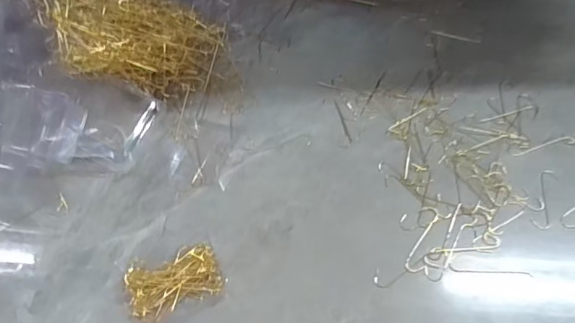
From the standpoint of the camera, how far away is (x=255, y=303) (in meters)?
0.359

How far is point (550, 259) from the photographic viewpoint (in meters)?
0.380

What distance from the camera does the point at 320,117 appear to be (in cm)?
48.1

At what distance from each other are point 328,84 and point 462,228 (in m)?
0.204

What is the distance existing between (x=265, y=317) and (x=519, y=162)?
27.0 cm

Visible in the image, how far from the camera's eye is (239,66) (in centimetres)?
53.0

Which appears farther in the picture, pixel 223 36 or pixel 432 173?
pixel 223 36

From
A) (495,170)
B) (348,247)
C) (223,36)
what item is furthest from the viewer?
(223,36)

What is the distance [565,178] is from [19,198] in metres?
0.489

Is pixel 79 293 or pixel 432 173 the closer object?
pixel 79 293

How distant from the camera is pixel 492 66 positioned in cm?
52.2

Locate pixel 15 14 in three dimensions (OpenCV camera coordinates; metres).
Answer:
(-0.283, -0.153, 0.498)

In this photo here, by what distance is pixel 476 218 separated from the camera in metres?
0.401

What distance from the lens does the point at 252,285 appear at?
368 millimetres

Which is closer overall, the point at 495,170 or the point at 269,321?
the point at 269,321

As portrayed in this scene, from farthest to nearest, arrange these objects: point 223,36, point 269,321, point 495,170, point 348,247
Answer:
point 223,36 → point 495,170 → point 348,247 → point 269,321

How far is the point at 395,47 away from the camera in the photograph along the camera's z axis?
0.548 m

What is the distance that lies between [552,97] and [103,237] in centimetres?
45.0

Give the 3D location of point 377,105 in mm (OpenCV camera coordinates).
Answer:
(91, -57, 491)

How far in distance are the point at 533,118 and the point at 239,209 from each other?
300 mm

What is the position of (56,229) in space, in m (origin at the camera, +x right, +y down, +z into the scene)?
(-0.201, 0.059, 0.409)

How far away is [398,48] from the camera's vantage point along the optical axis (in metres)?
0.546

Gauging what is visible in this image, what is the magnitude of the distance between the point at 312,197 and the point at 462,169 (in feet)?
0.456
